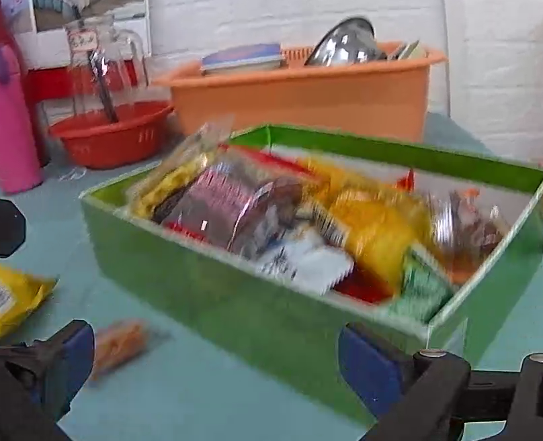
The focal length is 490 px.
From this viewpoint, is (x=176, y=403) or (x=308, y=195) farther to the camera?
(x=308, y=195)

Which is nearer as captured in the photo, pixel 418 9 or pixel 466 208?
pixel 466 208

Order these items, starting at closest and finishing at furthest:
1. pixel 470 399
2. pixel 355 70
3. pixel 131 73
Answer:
pixel 470 399
pixel 355 70
pixel 131 73

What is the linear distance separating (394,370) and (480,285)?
0.12 metres

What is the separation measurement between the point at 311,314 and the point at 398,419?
0.14 meters

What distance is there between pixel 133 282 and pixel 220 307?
0.10 metres

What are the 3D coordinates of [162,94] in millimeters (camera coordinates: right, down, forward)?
(-158, -186, 708)

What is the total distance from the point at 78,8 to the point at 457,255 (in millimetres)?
655

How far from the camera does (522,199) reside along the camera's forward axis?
12.76 inches

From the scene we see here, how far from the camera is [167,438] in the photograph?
0.23 metres

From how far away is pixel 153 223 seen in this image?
1.039ft

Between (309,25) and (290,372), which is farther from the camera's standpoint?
(309,25)

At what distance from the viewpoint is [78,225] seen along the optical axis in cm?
47.8

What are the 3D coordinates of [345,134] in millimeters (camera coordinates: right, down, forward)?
(63, -72, 420)

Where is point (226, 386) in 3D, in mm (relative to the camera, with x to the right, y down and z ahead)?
(-23, 89, 258)

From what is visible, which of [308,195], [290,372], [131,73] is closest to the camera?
[290,372]

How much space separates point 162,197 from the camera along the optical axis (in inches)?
12.73

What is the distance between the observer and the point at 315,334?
8.49 inches

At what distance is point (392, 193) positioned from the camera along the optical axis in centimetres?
26.3

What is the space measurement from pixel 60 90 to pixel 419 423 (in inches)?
30.81

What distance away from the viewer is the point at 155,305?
1.068ft

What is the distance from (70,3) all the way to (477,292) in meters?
0.71

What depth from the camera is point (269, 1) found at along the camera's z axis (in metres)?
0.69
